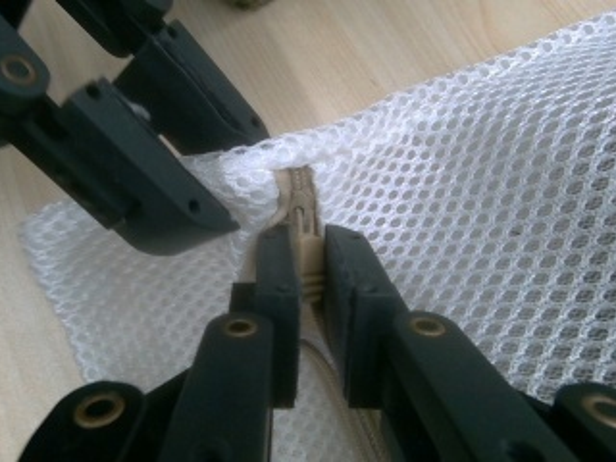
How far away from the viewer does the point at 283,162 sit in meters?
0.101

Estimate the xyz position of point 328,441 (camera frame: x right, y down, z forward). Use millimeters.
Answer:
(6, 64, 127)

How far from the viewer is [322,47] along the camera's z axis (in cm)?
17.2

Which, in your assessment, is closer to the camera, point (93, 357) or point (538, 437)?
point (538, 437)

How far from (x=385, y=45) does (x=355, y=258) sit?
0.407 feet

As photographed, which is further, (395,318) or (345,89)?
(345,89)

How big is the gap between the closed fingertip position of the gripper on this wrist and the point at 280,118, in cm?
7.1

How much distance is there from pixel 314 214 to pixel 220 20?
0.395 feet

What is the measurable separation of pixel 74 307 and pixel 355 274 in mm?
110

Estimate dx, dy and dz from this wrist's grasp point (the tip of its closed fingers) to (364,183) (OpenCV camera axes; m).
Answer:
(0.020, -0.022, 0.027)

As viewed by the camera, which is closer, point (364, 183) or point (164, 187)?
point (164, 187)

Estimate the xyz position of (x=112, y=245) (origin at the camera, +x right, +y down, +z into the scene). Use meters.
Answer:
(-0.068, 0.005, 0.139)

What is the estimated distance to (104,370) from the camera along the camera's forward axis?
132 mm

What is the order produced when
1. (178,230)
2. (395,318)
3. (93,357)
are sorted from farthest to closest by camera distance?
(93,357) → (178,230) → (395,318)

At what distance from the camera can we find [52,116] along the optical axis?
73 millimetres

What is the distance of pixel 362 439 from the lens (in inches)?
4.96

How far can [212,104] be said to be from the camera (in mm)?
109

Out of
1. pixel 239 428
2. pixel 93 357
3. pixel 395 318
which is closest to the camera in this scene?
pixel 239 428

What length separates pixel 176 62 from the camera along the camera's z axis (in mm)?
100

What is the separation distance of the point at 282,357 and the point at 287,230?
33mm

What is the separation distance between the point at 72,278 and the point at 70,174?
76mm

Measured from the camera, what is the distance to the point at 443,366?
5.7cm

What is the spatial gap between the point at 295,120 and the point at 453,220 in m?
0.070

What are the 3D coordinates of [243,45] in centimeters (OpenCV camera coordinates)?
(-2.7, -7.7, 17.1)

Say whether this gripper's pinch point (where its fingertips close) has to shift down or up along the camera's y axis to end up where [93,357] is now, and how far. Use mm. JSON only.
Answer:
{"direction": "down", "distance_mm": 36}

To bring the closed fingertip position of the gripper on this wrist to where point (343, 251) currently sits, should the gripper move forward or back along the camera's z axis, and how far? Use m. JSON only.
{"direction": "back", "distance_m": 0.028}

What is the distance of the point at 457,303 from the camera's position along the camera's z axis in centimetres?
11.8
